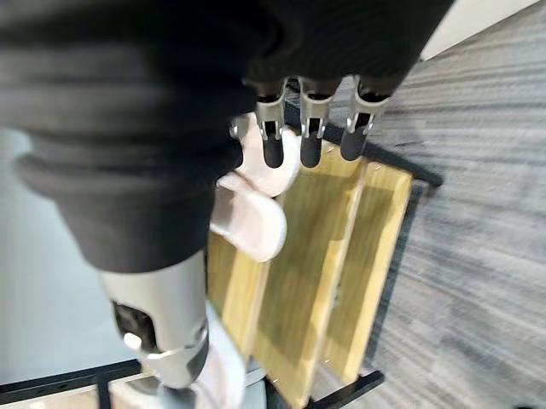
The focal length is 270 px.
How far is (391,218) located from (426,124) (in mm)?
253

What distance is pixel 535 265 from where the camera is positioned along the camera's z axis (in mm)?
486

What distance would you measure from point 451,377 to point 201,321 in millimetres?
724

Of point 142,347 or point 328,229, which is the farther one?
point 328,229

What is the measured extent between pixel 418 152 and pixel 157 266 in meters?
0.75

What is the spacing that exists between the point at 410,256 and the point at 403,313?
141 millimetres

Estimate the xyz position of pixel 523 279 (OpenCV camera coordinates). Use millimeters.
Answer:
(492, 120, 497)

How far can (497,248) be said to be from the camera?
1.744 feet

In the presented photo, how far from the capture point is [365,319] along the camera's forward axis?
634 mm

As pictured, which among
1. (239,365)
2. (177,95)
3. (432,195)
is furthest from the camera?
(432,195)

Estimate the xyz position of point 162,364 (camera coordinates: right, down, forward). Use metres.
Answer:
(-0.027, 0.041, 0.074)

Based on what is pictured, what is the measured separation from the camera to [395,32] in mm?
57

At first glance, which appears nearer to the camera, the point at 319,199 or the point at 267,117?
the point at 267,117

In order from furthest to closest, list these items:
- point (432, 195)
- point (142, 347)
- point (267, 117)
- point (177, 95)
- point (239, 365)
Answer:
point (432, 195), point (239, 365), point (267, 117), point (142, 347), point (177, 95)

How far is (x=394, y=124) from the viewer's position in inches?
28.10

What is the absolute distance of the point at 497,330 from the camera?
0.52 metres

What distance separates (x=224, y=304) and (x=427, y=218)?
1.668 feet

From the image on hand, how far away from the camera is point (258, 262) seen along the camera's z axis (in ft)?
1.39

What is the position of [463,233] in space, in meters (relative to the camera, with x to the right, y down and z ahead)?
(0.437, 0.041, 0.578)

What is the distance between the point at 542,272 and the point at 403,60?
0.64 meters

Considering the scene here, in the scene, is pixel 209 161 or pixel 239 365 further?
pixel 239 365

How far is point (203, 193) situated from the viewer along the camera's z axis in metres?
0.06

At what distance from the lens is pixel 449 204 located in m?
0.60
